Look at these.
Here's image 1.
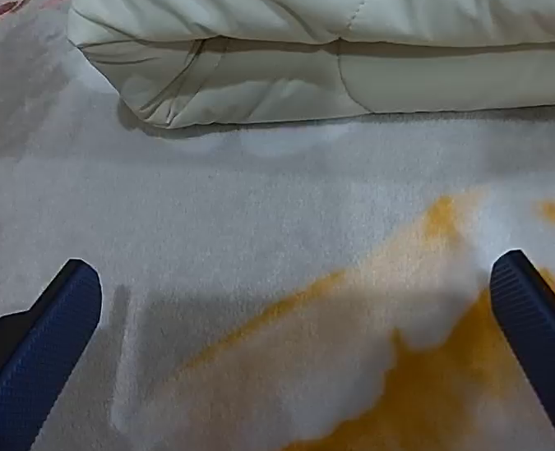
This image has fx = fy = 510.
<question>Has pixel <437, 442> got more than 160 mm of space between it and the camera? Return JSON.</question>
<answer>{"result": false}</answer>
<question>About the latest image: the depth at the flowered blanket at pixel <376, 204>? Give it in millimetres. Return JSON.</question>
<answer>{"result_mm": 145}</answer>
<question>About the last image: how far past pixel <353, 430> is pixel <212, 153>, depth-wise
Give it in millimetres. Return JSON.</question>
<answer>{"result_mm": 54}</answer>
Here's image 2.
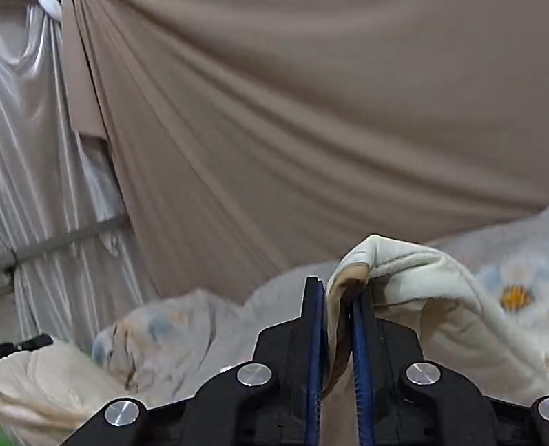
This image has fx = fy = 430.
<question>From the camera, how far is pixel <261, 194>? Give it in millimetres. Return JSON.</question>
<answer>{"result_mm": 1001}</answer>
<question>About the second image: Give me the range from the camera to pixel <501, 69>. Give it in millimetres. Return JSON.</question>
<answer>{"result_mm": 616}</answer>
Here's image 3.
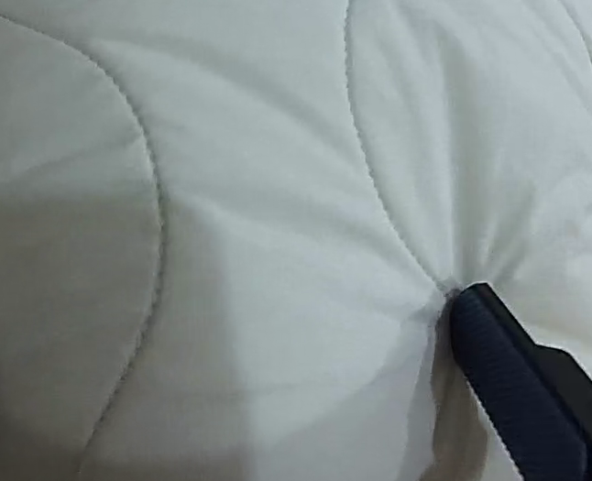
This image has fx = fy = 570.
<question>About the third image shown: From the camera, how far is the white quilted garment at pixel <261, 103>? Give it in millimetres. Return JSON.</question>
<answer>{"result_mm": 108}</answer>
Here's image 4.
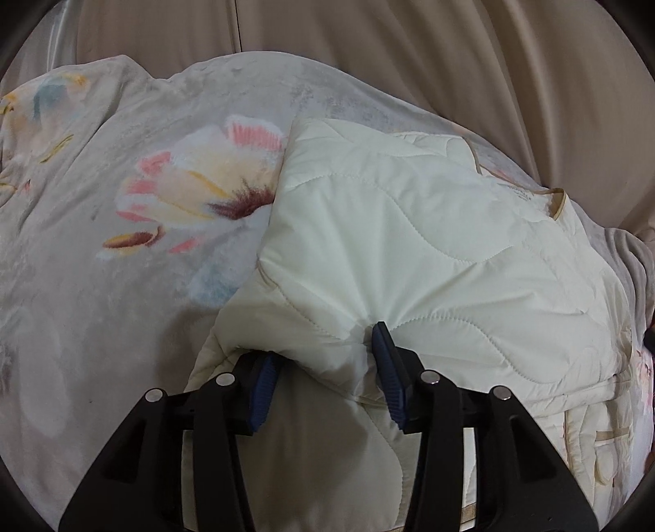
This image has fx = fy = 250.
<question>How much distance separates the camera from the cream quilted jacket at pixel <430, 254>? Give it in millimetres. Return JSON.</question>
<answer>{"result_mm": 130}</answer>
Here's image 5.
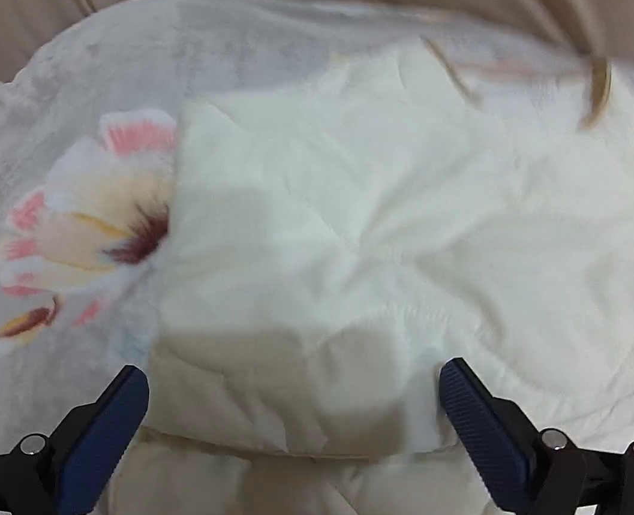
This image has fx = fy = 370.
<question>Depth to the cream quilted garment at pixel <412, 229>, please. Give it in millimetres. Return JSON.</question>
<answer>{"result_mm": 149}</answer>
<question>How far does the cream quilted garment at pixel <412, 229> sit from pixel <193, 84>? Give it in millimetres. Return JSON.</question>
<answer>{"result_mm": 238}</answer>
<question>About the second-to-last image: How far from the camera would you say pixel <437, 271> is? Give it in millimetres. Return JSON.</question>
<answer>{"result_mm": 127}</answer>
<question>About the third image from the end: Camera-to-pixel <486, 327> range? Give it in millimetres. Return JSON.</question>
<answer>{"result_mm": 106}</answer>
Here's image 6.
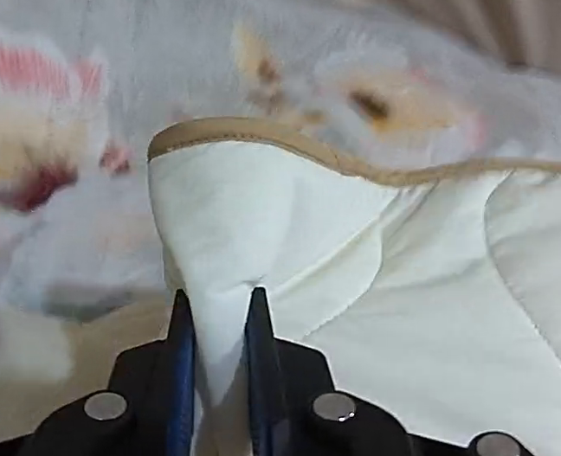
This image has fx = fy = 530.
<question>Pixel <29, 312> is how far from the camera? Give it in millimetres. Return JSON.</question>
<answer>{"result_mm": 239}</answer>
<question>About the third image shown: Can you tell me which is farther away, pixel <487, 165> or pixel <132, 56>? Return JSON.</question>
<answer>{"result": "pixel <487, 165>"}</answer>
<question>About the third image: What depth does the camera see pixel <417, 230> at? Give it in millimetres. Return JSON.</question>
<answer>{"result_mm": 118}</answer>
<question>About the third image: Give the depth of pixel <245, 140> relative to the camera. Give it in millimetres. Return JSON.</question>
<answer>{"result_mm": 106}</answer>
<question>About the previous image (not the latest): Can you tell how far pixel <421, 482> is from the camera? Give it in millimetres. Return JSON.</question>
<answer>{"result_mm": 113}</answer>
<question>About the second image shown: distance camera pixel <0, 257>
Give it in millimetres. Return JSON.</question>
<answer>{"result_mm": 928}</answer>
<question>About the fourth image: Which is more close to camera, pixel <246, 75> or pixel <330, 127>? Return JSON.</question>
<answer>{"result": "pixel <330, 127>"}</answer>
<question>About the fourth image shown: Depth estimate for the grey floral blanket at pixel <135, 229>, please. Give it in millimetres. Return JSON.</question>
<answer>{"result_mm": 150}</answer>
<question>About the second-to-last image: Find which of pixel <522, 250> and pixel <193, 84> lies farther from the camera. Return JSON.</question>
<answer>{"result": "pixel <193, 84>"}</answer>
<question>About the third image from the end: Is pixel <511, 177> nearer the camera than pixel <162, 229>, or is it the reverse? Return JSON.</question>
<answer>{"result": "pixel <162, 229>"}</answer>
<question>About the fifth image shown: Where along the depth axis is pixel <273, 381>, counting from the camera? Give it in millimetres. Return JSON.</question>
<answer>{"result_mm": 122}</answer>
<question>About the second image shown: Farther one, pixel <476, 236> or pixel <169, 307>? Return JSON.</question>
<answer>{"result": "pixel <169, 307>"}</answer>
